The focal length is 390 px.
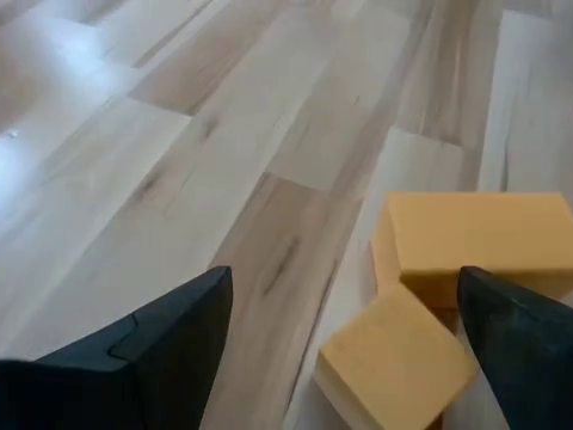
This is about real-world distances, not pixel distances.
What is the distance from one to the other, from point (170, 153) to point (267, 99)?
55mm

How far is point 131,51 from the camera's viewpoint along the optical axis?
0.212 metres

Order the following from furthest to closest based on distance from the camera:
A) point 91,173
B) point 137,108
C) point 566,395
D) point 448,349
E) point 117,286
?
point 137,108
point 91,173
point 117,286
point 448,349
point 566,395

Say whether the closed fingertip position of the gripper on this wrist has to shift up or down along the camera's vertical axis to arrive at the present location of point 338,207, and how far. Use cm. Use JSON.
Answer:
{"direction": "up", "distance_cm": 2.3}

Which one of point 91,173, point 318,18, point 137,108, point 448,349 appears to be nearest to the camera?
point 448,349

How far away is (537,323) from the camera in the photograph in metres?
0.071

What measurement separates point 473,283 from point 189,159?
0.122m

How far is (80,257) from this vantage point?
0.142 meters

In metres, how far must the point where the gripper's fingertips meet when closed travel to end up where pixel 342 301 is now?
0.024

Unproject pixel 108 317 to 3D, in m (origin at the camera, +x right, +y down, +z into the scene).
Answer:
(-0.058, 0.033, 0.129)

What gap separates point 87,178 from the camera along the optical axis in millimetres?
162

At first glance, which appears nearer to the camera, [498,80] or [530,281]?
[530,281]

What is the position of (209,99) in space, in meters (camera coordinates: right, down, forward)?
(-0.037, -0.056, 0.190)

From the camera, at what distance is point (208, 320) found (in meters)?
0.088

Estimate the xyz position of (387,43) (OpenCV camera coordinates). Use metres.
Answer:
(0.058, -0.099, 0.220)

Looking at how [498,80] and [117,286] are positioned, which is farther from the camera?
[498,80]

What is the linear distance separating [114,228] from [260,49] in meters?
0.127

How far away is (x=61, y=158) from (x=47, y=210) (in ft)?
0.089

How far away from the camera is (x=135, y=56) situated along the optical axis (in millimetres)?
210

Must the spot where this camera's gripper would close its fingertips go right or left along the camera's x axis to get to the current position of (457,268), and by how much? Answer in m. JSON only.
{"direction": "right", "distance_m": 0.030}

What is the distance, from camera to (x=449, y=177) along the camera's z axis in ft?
0.532

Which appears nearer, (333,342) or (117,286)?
(333,342)

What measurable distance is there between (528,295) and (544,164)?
0.372ft

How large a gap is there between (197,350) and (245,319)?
4.6 cm

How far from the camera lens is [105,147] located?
0.172m

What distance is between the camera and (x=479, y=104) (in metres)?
0.190

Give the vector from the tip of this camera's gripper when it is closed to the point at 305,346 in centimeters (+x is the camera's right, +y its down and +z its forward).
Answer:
(-1.2, 2.2, 1.4)
